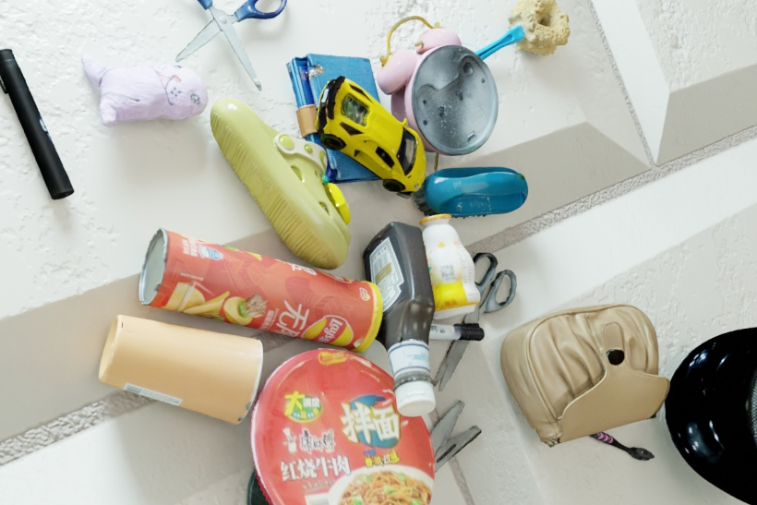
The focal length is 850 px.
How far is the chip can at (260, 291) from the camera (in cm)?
78.2
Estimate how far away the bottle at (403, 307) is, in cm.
82.7
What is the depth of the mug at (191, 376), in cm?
72.7
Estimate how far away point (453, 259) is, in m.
0.874
